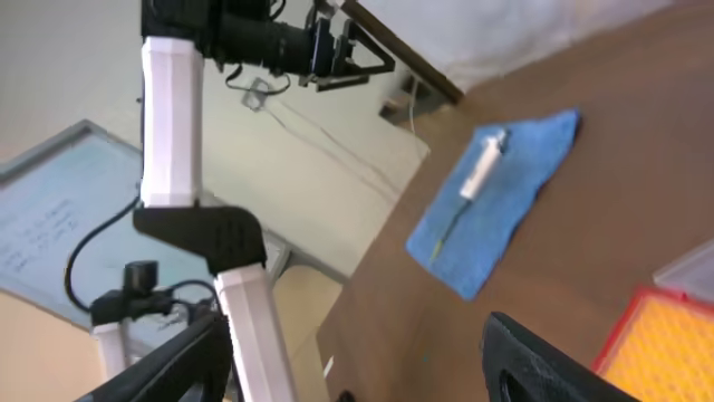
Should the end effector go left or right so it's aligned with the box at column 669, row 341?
Right

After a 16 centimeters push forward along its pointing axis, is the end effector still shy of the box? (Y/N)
N

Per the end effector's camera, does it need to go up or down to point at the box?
Down

